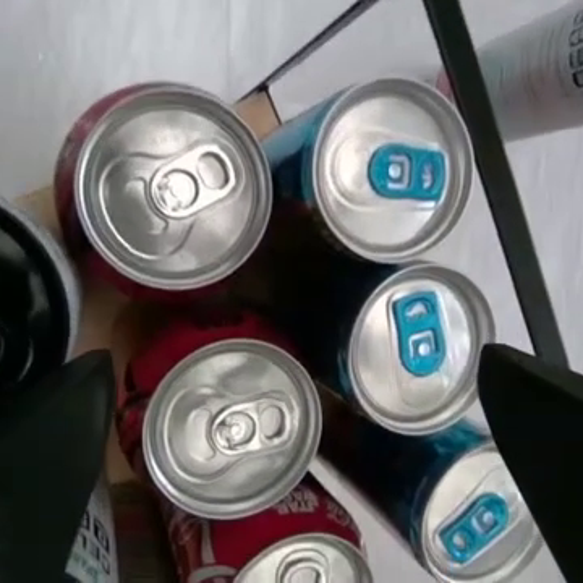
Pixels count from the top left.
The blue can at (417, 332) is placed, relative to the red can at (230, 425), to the right in this shot.
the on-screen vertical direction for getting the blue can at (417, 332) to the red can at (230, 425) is down
